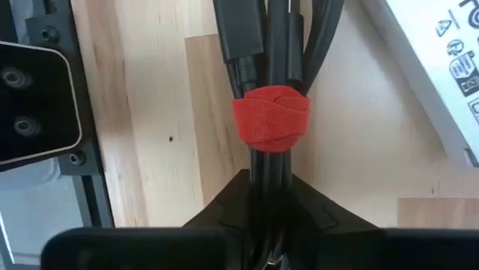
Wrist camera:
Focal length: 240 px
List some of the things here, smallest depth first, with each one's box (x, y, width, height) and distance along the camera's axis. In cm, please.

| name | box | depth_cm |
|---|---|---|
| red velcro strap | [233, 86, 77, 67] | 7.1 |
| white cardboard box | [361, 0, 118, 167] | 7.9 |

